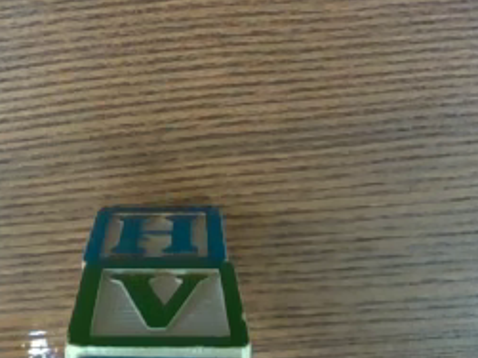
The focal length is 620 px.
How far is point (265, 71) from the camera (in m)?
0.140
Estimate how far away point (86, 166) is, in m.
0.148
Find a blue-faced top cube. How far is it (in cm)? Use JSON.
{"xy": [147, 237], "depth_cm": 13.1}
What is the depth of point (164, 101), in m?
0.142
